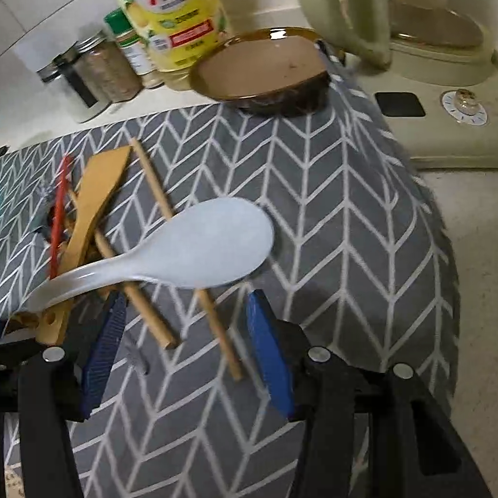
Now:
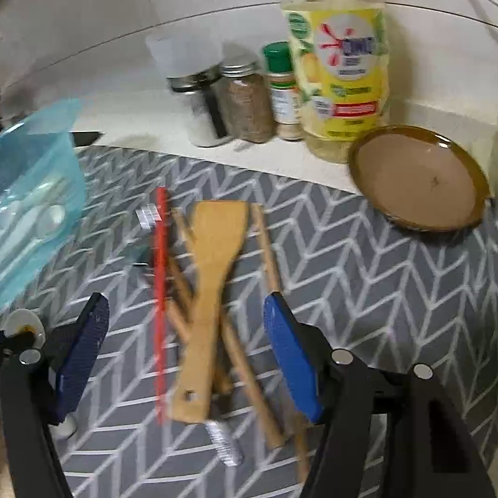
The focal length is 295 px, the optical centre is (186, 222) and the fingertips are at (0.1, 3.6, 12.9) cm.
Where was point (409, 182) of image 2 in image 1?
[262, 75]
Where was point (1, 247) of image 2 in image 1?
out of view
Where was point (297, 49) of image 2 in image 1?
[124, 5]
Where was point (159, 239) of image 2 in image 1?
[57, 205]
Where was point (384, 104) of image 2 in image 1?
[219, 20]
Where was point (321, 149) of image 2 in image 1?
[177, 82]
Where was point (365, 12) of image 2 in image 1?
out of view
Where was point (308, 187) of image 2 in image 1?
[168, 114]
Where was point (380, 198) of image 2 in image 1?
[230, 94]
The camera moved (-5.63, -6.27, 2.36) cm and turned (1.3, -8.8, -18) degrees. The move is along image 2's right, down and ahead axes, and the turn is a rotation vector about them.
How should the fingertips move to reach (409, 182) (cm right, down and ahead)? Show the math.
Match in image 1: (262, 75)
Lens distortion: too large to triangulate
Depth ≈ 21.4 cm
Right of the camera ≈ 20.6 cm
Down from the camera ≈ -3.7 cm
Offset = (right, down, depth) − fingertips = (20.6, -3.7, 21.4) − (0.1, 3.6, 12.9) = (20.5, -7.3, 8.5) cm
If I closed now, would that point be between the fingertips? no
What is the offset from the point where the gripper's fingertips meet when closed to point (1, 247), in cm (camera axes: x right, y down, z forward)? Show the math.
Match in image 1: out of view, so can't triangulate
Depth ≈ 25.0 cm
Right of the camera ≈ -18.3 cm
Down from the camera ≈ 2.4 cm
Offset = (right, down, depth) − fingertips = (-18.3, 2.4, 25.0) − (0.1, 3.6, 12.9) = (-18.4, -1.2, 12.1) cm
If I closed now, would that point be between the fingertips? no
